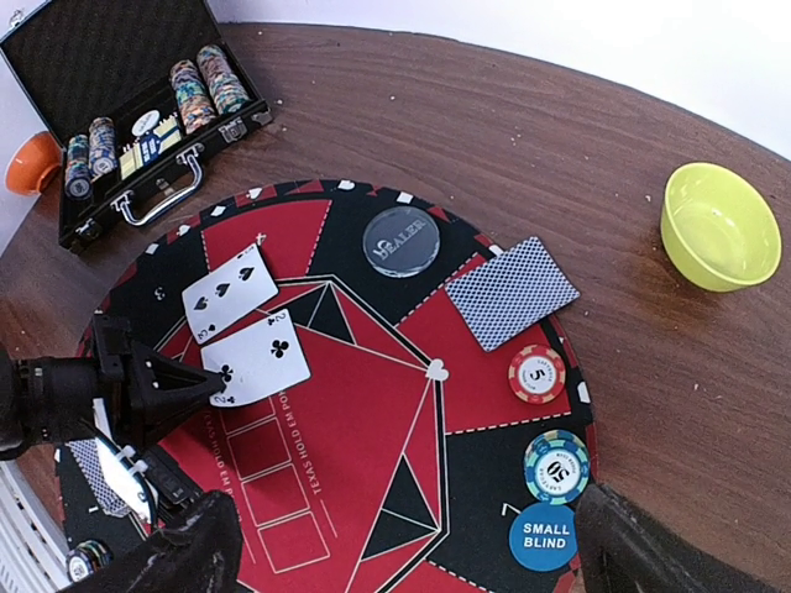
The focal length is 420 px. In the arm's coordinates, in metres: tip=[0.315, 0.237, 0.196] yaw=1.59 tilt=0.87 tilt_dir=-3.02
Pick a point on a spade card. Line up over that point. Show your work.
Spade card: at (240, 284)
Going straight down, the gripper lands at: (442, 495)
Error right in the picture ≈ -0.160 m
Error up in the picture ≈ 0.164 m
Picture right, in the arm's axes = (cos(yaw), sin(yaw)) = (cos(1.59), sin(1.59)) = (-0.019, 1.000)
Picture up, in the arm's axes = (-sin(yaw), cos(yaw)) = (-1.000, -0.019)
Move = error right × picture right + error up × picture up = -0.160 × (-0.019, 1.000) + 0.164 × (-1.000, -0.019) = (-0.161, -0.163) m
Target = tip + move = (0.315, 0.237) + (-0.161, -0.163) = (0.154, 0.074) m
Length of the move = √((-0.161)² + (-0.163)²) = 0.229 m
Lined up to begin with (within 0.02 m)? 0.229 ≥ 0.02, so no
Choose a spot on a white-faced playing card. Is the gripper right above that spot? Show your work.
White-faced playing card: at (260, 361)
Going straight down, the gripper lands at: (442, 495)
Error right in the picture ≈ -0.136 m
Error up in the picture ≈ 0.099 m
Picture right, in the arm's axes = (cos(yaw), sin(yaw)) = (cos(1.59), sin(1.59)) = (-0.019, 1.000)
Picture up, in the arm's axes = (-sin(yaw), cos(yaw)) = (-1.000, -0.019)
Move = error right × picture right + error up × picture up = -0.136 × (-0.019, 1.000) + 0.099 × (-1.000, -0.019) = (-0.096, -0.138) m
Target = tip + move = (0.315, 0.237) + (-0.096, -0.138) = (0.219, 0.099) m
Length of the move = √((-0.096)² + (-0.138)²) = 0.168 m
Lined up (within 0.02 m)? 0.168 ≥ 0.02, so no
